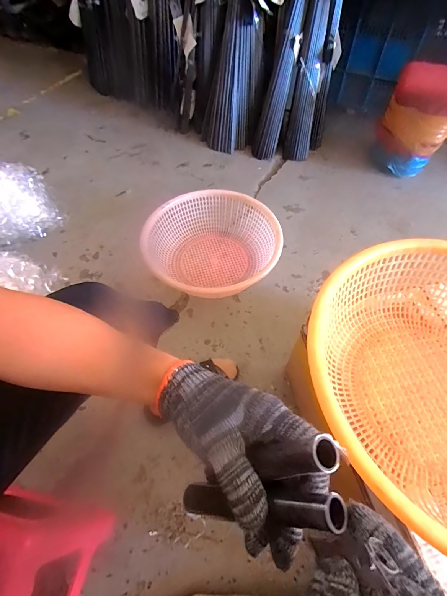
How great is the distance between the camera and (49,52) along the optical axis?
179.7 centimetres

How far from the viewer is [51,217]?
992 millimetres

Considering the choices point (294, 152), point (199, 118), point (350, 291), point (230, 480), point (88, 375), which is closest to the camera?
point (230, 480)

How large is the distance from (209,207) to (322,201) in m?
0.449

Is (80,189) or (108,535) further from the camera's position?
(80,189)

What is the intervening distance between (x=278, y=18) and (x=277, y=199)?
0.661 m

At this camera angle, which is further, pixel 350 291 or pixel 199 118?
pixel 199 118

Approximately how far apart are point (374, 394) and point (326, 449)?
0.343 m

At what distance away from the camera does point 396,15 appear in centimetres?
114.3

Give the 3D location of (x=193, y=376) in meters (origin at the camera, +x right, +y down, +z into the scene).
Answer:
(-0.024, 0.064, 0.251)

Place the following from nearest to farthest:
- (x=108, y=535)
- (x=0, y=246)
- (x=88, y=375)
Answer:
(x=88, y=375)
(x=108, y=535)
(x=0, y=246)

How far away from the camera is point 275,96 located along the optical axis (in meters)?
1.205

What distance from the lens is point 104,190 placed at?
118.6cm

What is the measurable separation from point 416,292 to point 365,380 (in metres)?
0.189

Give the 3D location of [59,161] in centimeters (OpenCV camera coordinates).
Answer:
(-67.4, -56.5, 127.9)

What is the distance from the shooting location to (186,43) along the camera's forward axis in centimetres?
120.2

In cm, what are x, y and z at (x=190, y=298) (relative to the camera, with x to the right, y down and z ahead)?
(-9.5, 0.2, 91.4)

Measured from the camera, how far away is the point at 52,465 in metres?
0.705

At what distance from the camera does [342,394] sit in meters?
0.457

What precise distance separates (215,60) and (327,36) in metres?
0.436

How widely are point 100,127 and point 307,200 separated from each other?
1033mm

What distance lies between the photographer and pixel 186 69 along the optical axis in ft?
4.297
